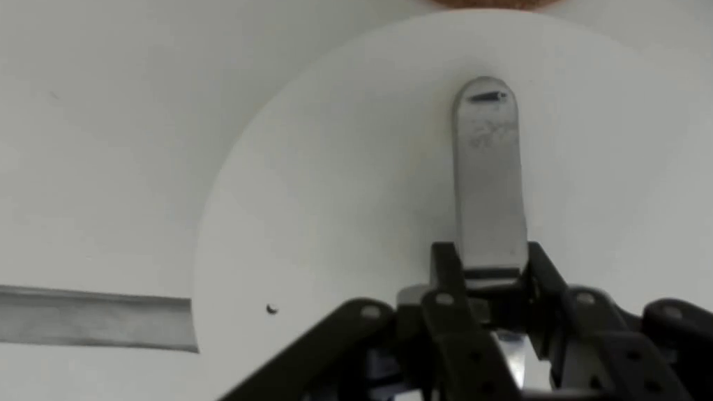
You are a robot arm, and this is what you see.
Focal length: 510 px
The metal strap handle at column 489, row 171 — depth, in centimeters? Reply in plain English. The range from the camera to the metal strap handle at column 489, row 171 is 15.5 cm.
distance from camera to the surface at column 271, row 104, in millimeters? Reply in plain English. The surface at column 271, row 104 sits 172 mm from the camera.
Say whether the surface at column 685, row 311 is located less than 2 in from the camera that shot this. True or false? false
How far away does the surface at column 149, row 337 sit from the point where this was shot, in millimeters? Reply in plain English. The surface at column 149, row 337 is at a depth of 230 mm.
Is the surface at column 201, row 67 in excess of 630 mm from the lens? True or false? false
